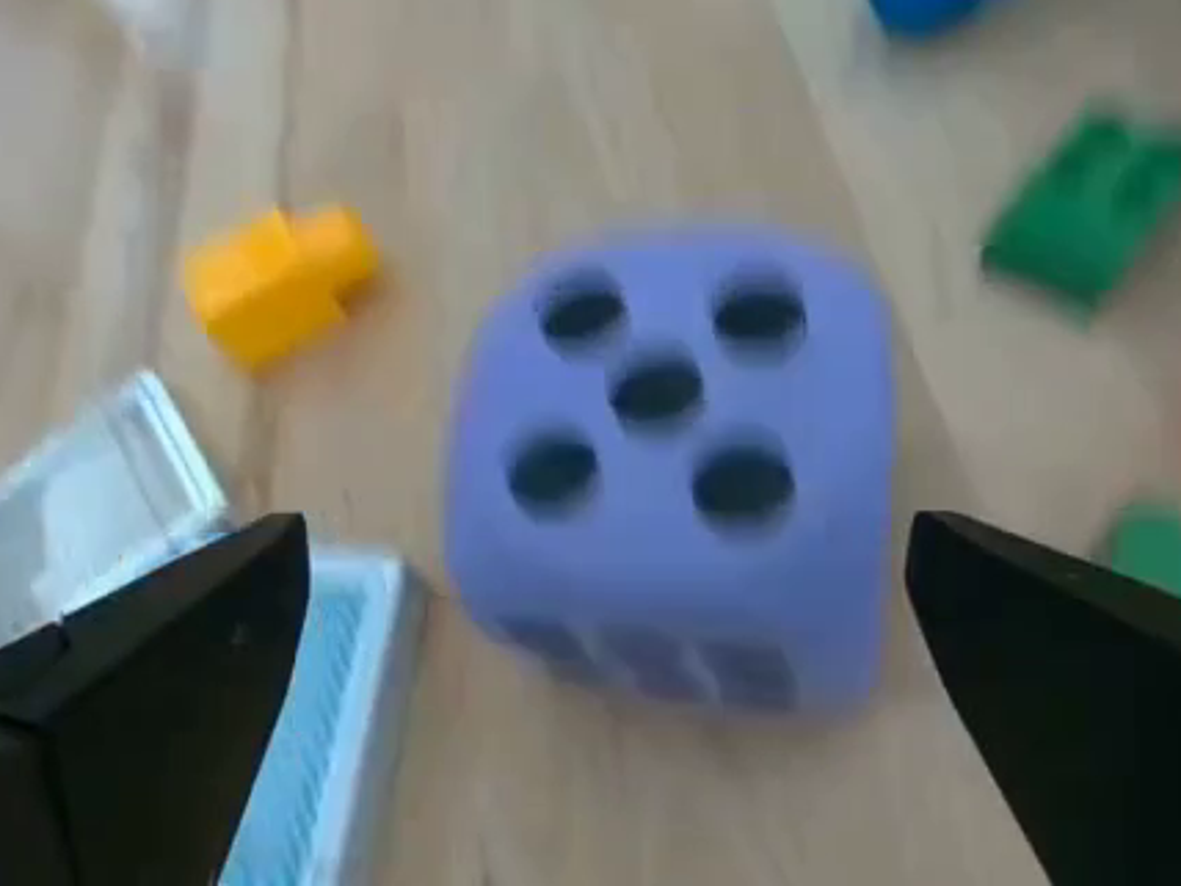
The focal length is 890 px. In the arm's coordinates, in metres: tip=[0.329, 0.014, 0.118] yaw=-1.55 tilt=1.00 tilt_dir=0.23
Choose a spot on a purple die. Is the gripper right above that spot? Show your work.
Purple die: at (669, 465)
Where the gripper would land: (687, 693)
Gap right in the picture ~ 0.006 m (measured parallel to the ground, though from here the point appears left of the landing spot)
Gap up in the picture ~ 0.029 m
Picture right, in the arm's axes = (cos(yaw), sin(yaw)) = (cos(-1.55), sin(-1.55)) = (0.021, -1.000)
Picture up, in the arm's axes = (-sin(yaw), cos(yaw)) = (1.000, 0.021)
Move = gap right * picture right + gap up * picture up = 0.006 * (0.021, -1.000) + 0.029 * (1.000, 0.021) = (0.029, -0.005) m
New position = tip + move = (0.329, 0.014) + (0.029, -0.005) = (0.358, 0.009) m
Distance to move = sqrt(0.029**2 + (-0.005)**2) = 0.029 m
Lined up (within 0.02 m)? 0.029 >= 0.02, so no
